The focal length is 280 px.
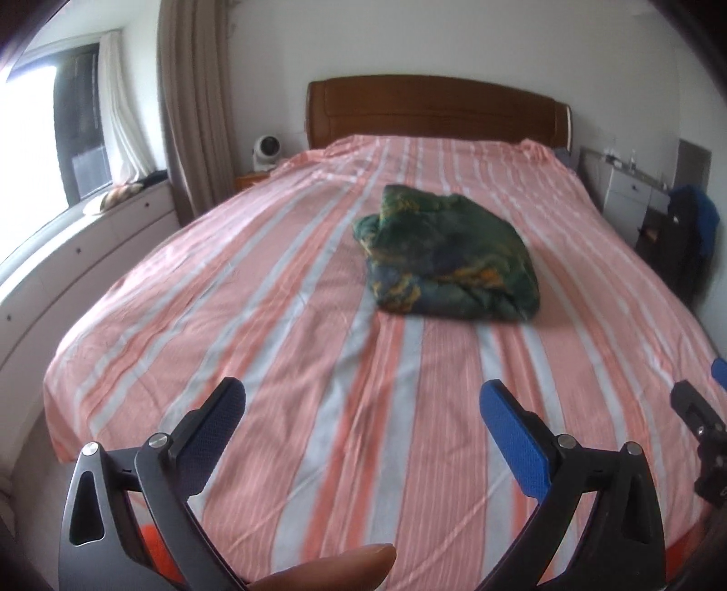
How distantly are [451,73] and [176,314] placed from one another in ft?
7.00

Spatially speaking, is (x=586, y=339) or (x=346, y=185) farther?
(x=346, y=185)

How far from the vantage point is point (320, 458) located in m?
0.26

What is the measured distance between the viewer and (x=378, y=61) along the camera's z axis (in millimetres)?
1462

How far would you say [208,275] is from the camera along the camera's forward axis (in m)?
0.55

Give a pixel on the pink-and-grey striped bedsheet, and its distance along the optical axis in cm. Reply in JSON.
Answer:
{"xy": [282, 364], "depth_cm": 36.3}

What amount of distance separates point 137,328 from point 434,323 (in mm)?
518

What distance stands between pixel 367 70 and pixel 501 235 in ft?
6.34

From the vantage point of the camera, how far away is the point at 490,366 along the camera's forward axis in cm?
33.5

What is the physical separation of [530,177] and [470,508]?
1662mm

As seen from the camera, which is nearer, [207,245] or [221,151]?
[207,245]

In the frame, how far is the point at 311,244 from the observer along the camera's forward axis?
2.092 feet

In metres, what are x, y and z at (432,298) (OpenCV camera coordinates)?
(0.104, -0.008, 0.405)

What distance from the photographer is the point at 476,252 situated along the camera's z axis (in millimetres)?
375

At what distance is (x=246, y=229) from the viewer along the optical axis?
738 millimetres

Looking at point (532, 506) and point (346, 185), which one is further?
point (346, 185)

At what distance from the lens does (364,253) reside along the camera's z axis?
1.962ft

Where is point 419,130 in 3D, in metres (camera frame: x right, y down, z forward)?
(0.383, -1.135, 1.566)
